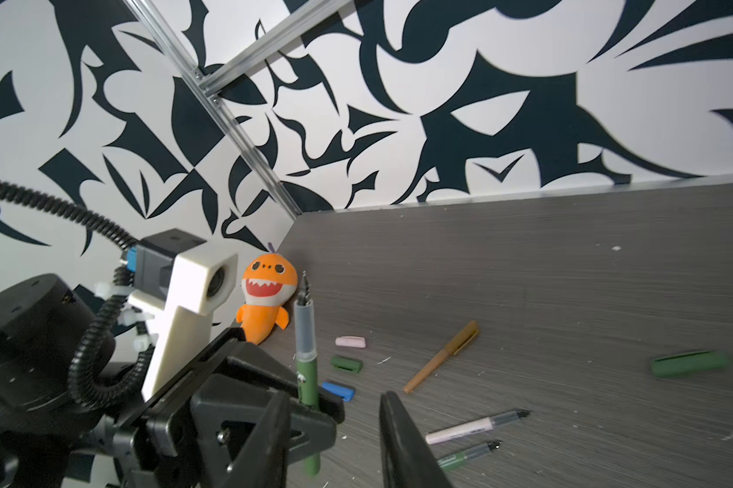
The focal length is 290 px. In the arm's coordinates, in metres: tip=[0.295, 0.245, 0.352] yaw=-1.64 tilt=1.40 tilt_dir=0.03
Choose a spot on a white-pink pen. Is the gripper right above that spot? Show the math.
White-pink pen: pixel (471, 426)
Spot straight below the gripper: below the image
Error right in the image ≈ -0.002 m
Error up in the image ≈ 0.101 m
Image right, in the arm's axes = (cos(yaw), sin(yaw)) = (cos(-1.64), sin(-1.64)) = (-0.069, -0.998)
Image up, in the arm's axes = (-sin(yaw), cos(yaw)) = (0.998, -0.069)
Move = error right × image right + error up × image up = -0.002 × (-0.069, -0.998) + 0.101 × (0.998, -0.069) = (0.101, -0.005) m
New position = tip + move = (0.295, 0.245) + (0.101, -0.005) = (0.396, 0.240) m
Length of the move = √(0.101² + (-0.005)²) = 0.101 m
Lined up (within 0.02 m)? 0.101 ≥ 0.02, so no
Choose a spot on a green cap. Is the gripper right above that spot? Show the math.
Green cap: pixel (346, 363)
Spot straight below the gripper: below the image
Error right in the image ≈ -0.166 m
Error up in the image ≈ 0.222 m
Image right, in the arm's axes = (cos(yaw), sin(yaw)) = (cos(-1.64), sin(-1.64)) = (-0.069, -0.998)
Image up, in the arm's axes = (-sin(yaw), cos(yaw)) = (0.998, -0.069)
Move = error right × image right + error up × image up = -0.166 × (-0.069, -0.998) + 0.222 × (0.998, -0.069) = (0.233, 0.150) m
New position = tip + move = (0.295, 0.245) + (0.233, 0.150) = (0.528, 0.395) m
Length of the move = √(0.233² + 0.150²) = 0.277 m
Lined up (within 0.02 m)? 0.277 ≥ 0.02, so no
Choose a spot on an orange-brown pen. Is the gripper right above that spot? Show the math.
Orange-brown pen: pixel (442, 356)
Spot straight below the gripper: below the image
Error right in the image ≈ -0.011 m
Error up in the image ≈ 0.188 m
Image right, in the arm's axes = (cos(yaw), sin(yaw)) = (cos(-1.64), sin(-1.64)) = (-0.069, -0.998)
Image up, in the arm's axes = (-sin(yaw), cos(yaw)) = (0.998, -0.069)
Move = error right × image right + error up × image up = -0.011 × (-0.069, -0.998) + 0.188 × (0.998, -0.069) = (0.188, -0.002) m
New position = tip + move = (0.295, 0.245) + (0.188, -0.002) = (0.483, 0.243) m
Length of the move = √(0.188² + (-0.002)²) = 0.188 m
Lined up (within 0.02 m)? 0.188 ≥ 0.02, so no
